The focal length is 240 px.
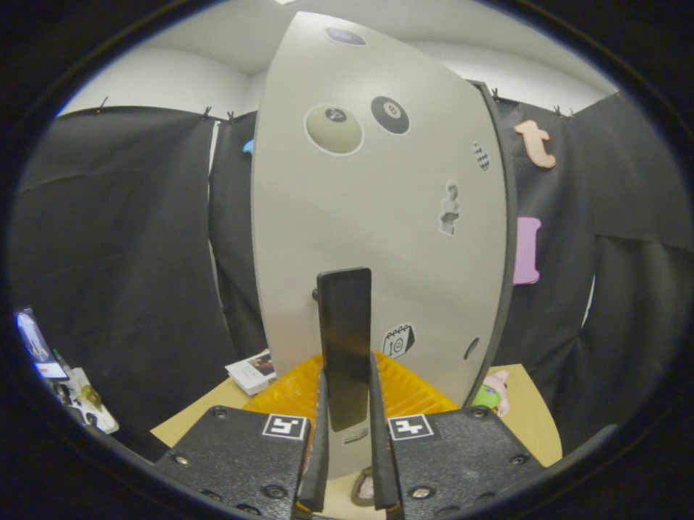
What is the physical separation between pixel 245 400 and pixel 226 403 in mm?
62

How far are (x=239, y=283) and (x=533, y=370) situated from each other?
4.708ft

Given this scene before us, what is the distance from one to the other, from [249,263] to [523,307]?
44.99 inches

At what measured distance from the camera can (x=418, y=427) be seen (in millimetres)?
59

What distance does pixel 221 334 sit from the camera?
957 millimetres

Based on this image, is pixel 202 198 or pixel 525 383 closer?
pixel 525 383

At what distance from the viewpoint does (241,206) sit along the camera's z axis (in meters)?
0.93

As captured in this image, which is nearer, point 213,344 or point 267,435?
point 267,435

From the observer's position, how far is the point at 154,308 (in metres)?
0.71

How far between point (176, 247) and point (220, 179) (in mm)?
419

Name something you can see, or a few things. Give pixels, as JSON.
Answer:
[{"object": "table", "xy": [533, 415]}]

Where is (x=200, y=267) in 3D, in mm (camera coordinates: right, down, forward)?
(-648, 32, 908)

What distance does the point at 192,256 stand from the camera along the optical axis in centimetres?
87.8

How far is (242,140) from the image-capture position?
929 millimetres

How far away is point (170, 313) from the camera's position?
0.77m

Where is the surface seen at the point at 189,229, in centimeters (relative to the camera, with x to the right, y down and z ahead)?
(-68.7, -16.2, 86.7)

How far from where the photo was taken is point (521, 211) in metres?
0.70

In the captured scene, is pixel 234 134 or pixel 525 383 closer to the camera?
pixel 525 383
